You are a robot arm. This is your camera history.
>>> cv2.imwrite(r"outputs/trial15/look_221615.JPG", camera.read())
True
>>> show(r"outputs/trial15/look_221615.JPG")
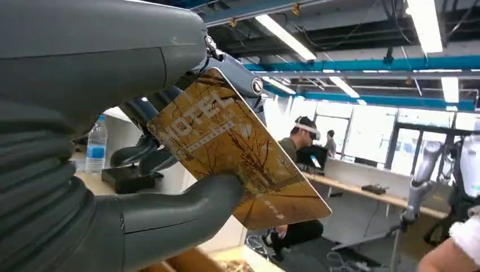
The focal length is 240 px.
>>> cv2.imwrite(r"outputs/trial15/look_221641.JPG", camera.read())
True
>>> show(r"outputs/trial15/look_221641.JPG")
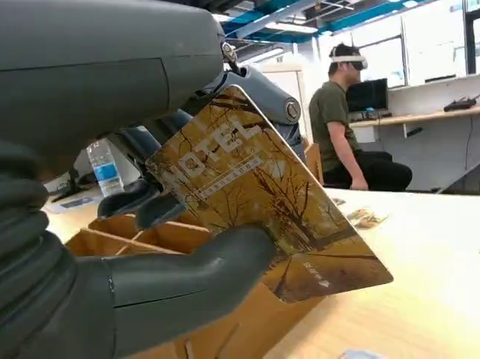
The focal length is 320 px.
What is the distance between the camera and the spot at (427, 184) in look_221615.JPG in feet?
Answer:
The depth of the spot at (427, 184) in look_221615.JPG is 5.1 ft.
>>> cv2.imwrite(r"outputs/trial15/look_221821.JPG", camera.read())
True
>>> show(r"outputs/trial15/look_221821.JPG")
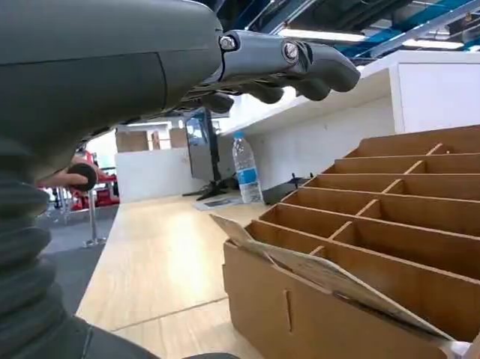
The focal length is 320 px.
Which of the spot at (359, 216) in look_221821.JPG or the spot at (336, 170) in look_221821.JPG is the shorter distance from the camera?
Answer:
The spot at (359, 216) in look_221821.JPG and the spot at (336, 170) in look_221821.JPG differ in depth, and the closer of them is the spot at (359, 216) in look_221821.JPG.
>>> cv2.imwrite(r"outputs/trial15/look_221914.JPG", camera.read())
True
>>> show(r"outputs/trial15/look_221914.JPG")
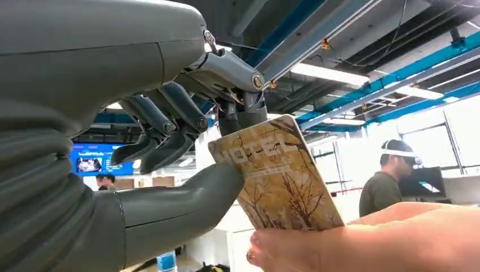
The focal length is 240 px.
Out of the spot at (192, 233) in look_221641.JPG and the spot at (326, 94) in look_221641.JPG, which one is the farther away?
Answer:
Out of the spot at (192, 233) in look_221641.JPG and the spot at (326, 94) in look_221641.JPG, the one further from the camera is the spot at (326, 94) in look_221641.JPG.
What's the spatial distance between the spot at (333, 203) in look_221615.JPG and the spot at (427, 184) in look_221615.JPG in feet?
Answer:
From the spot at (333, 203) in look_221615.JPG to the spot at (427, 184) in look_221615.JPG it is 2.6 ft.
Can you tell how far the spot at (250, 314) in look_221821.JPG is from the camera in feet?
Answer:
Along the camera's viewing axis, the spot at (250, 314) in look_221821.JPG is 0.7 ft out.
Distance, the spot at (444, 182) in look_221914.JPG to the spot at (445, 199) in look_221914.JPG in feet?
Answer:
The estimated distance from the spot at (445, 199) in look_221914.JPG to the spot at (444, 182) in look_221914.JPG is 0.4 ft.
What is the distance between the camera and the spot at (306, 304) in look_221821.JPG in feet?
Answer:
By my estimate, the spot at (306, 304) in look_221821.JPG is 0.5 ft from the camera.
